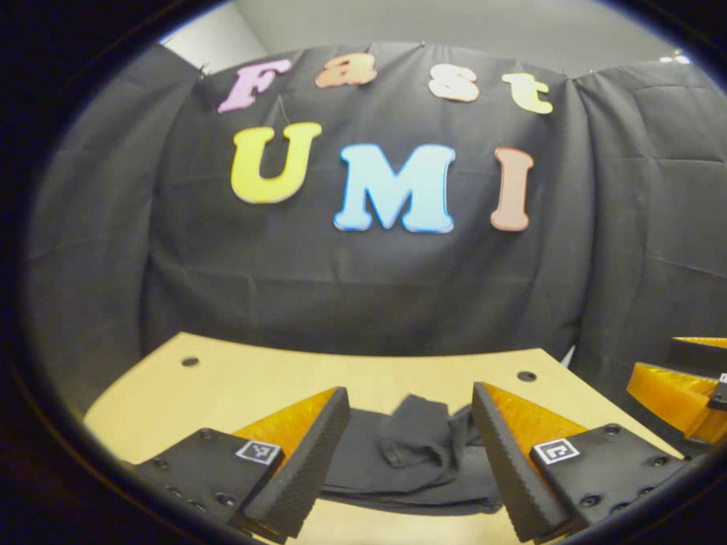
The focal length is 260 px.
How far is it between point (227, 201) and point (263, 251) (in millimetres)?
285

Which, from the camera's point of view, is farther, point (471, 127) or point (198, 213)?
point (198, 213)

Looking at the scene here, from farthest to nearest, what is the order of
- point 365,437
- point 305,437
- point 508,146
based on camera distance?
point 508,146 → point 365,437 → point 305,437

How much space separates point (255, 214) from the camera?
2.897ft

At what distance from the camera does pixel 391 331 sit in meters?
0.838

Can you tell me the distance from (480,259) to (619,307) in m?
0.613

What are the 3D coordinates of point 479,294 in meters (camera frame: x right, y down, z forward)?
(0.363, 0.081, 0.755)

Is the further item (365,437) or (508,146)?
(508,146)

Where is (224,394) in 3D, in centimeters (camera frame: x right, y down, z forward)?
(-36.0, 33.1, 50.7)

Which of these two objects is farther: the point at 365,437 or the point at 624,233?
the point at 624,233

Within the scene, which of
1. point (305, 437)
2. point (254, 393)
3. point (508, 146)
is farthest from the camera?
point (508, 146)

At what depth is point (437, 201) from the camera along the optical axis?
0.741 m

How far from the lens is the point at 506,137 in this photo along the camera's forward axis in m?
0.654

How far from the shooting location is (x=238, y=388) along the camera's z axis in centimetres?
54.7

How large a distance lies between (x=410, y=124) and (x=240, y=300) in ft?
3.149

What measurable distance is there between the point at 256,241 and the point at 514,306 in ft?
3.069

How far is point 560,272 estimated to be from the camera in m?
0.664

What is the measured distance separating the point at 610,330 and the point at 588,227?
459mm

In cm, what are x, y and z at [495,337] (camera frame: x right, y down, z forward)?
(43.0, 25.1, 75.4)

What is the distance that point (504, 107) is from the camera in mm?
638

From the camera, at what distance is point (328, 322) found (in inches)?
34.60

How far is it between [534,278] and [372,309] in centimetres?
55.1

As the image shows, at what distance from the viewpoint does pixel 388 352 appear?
85.2 centimetres
